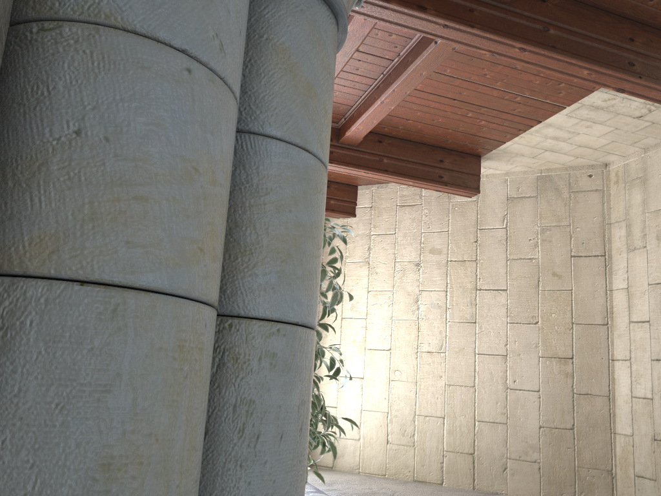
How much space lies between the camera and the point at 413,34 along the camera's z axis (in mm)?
3892

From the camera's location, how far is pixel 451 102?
478cm

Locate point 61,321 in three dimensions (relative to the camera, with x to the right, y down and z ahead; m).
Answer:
(-0.22, 0.04, 0.46)

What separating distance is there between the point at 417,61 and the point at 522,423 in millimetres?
3674

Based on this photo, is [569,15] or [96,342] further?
[569,15]

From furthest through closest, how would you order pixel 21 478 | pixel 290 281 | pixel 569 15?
pixel 569 15 → pixel 290 281 → pixel 21 478

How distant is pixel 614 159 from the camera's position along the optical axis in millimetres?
5703

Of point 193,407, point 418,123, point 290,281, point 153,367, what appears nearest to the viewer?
point 153,367

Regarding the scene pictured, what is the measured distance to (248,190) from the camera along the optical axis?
705 millimetres

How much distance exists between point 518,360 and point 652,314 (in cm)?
130

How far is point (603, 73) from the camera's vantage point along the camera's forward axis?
3494mm

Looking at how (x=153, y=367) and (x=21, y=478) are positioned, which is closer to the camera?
(x=21, y=478)

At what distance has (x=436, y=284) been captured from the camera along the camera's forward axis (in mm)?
6326

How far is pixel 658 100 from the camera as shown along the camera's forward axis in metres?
3.76

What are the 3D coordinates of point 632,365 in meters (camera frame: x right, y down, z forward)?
(2.77, 0.84, 5.25)

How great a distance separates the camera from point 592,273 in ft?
18.6

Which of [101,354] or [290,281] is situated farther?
[290,281]

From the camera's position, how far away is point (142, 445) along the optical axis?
486 millimetres

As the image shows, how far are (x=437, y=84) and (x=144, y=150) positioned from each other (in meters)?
4.35

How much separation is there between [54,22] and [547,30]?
3420 mm

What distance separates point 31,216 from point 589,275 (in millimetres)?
5923

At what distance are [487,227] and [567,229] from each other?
81 centimetres

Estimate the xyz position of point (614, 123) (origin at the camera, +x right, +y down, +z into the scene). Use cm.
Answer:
(246, -131, 497)
